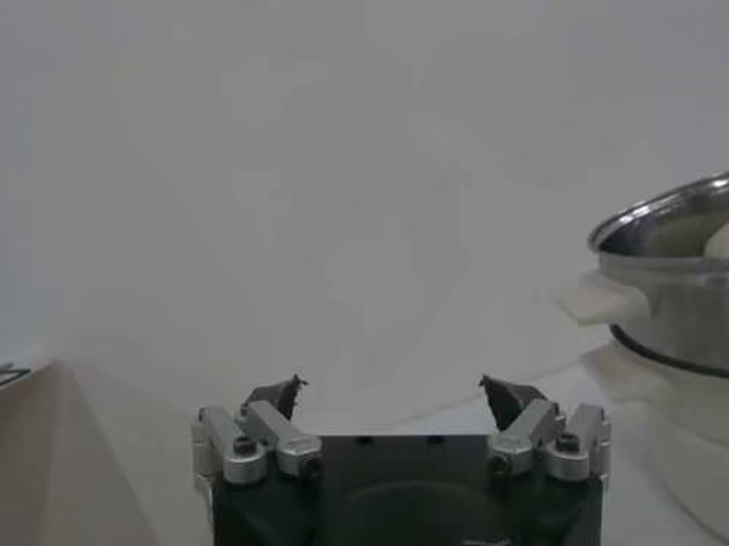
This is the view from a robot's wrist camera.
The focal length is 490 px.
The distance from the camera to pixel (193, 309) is 0.66m.
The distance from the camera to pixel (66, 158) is 0.61m.
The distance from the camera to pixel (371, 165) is 0.62m.
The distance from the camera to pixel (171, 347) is 0.67m.
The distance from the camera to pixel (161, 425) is 0.70m.
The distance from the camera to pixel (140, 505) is 0.73m.
